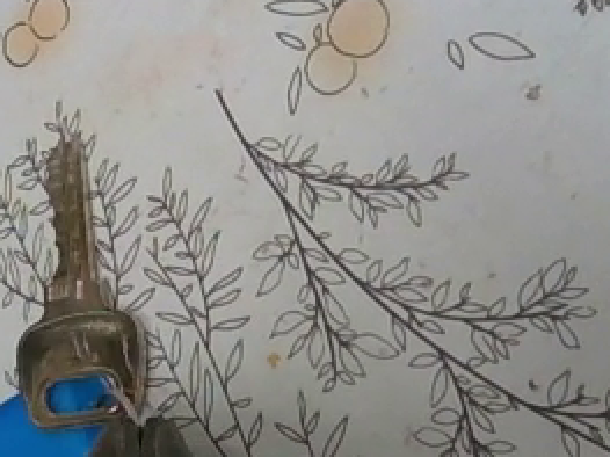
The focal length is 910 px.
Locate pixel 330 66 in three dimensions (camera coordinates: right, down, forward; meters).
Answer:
(0.003, -0.025, 0.149)

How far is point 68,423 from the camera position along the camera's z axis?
15.2 centimetres

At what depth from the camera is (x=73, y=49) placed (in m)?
0.17

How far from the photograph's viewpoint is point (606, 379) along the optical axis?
0.420 feet

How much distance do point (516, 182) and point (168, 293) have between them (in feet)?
0.19

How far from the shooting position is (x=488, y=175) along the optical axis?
0.452 ft

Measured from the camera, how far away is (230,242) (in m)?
0.15

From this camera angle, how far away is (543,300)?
13.2 cm

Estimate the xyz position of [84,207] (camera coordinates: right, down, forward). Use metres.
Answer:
(-0.040, -0.004, 0.162)

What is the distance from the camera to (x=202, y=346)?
150mm

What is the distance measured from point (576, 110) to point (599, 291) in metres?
0.03

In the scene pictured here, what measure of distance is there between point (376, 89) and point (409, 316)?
0.04 meters

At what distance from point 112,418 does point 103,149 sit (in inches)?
1.90

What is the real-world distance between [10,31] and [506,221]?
100 mm

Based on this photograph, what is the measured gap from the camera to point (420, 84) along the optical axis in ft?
0.47

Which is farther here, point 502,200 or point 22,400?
point 22,400

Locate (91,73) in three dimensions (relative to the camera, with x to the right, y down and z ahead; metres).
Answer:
(-0.039, -0.028, 0.165)

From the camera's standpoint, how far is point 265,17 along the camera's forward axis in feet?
0.51

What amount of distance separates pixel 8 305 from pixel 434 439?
8.2cm
